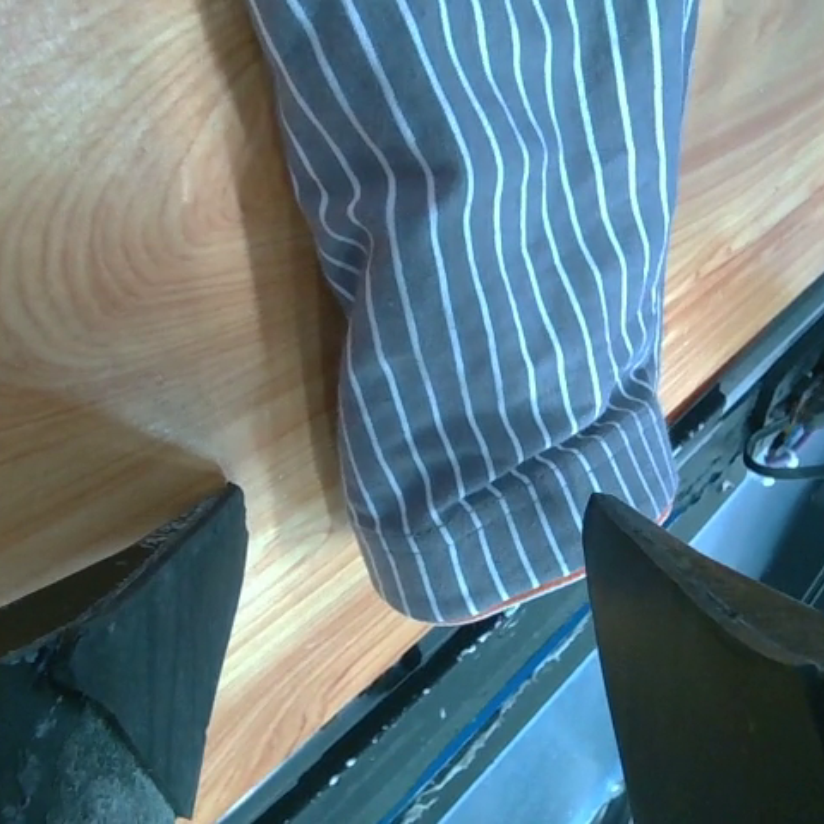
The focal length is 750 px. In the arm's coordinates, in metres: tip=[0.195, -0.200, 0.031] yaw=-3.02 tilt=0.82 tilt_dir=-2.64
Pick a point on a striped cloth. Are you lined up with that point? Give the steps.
Striped cloth: at (479, 115)
Where the gripper would land if it went straight down: (404, 500)
Error right in the image ~ 0.010 m
Error up in the image ~ 0.074 m
Image right, in the arm's axes = (cos(yaw), sin(yaw)) = (cos(-3.02), sin(-3.02)) = (-0.993, -0.121)
Image up, in the arm's axes = (-sin(yaw), cos(yaw)) = (0.121, -0.993)
Move = error right * image right + error up * image up = 0.010 * (-0.993, -0.121) + 0.074 * (0.121, -0.993) = (-0.001, -0.075) m
Goal = tip + move = (0.195, -0.200) + (-0.001, -0.075) = (0.194, -0.275) m
Length of the move = sqrt((-0.001)**2 + (-0.075)**2) = 0.075 m
Lined up (within 0.02 m)? 0.075 >= 0.02, so no
